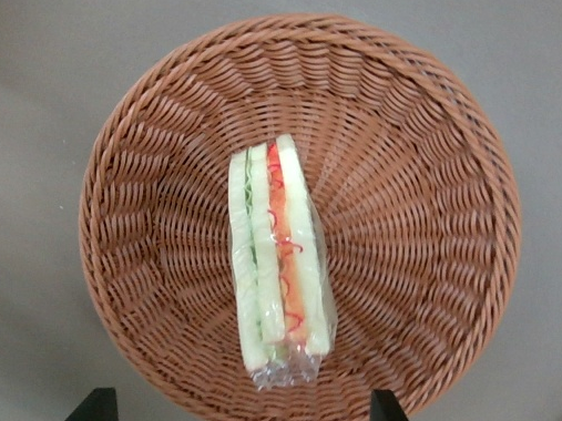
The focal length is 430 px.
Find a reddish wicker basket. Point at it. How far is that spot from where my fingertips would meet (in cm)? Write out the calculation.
Where the fingertips would meet: at (247, 396), depth ≈ 16.3 cm
Reddish wicker basket: at (410, 180), depth ≈ 30.7 cm
Ahead = object depth − fingertip depth = 30.7 − 16.3 = 14.4 cm
Right of the fingertips ≈ 10.6 cm
Down from the fingertips ≈ -10.9 cm
Distance = √(ahead² + right² + down²) = √(14.4² + 10.6² + (-10.9)²) = 20.9 cm
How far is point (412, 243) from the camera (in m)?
0.318
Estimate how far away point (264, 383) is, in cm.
22.9
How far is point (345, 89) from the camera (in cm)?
28.8
